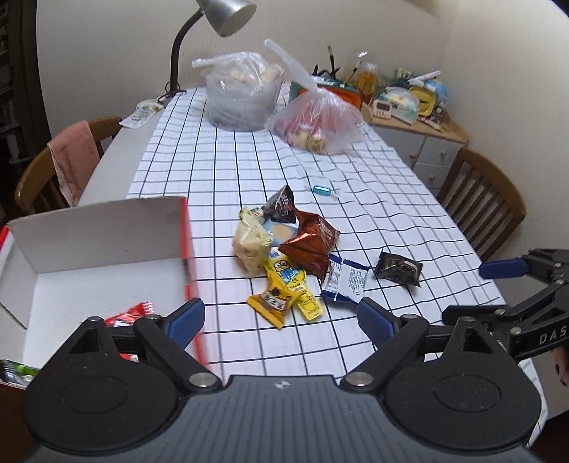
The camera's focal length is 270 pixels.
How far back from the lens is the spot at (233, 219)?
Close to 43.2 cm.
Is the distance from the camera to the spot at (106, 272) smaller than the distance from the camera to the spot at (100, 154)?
Yes
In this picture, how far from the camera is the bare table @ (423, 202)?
I'd need a view that shows the bare table, and this one doesn't.
